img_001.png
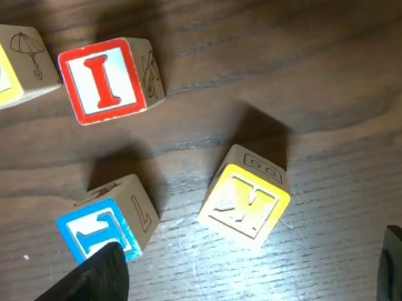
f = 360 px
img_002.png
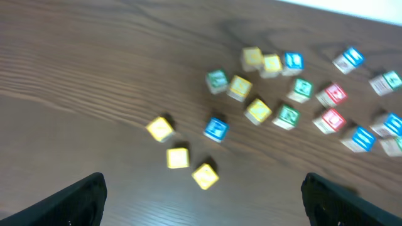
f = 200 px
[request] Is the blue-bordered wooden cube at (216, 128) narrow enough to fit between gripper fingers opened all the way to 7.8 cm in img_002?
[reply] Yes.
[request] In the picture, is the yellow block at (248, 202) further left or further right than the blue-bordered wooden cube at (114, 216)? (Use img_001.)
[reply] right
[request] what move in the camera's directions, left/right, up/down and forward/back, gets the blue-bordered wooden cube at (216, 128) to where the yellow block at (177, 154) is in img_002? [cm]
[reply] left by 6.4, down by 4.0, back by 1.1
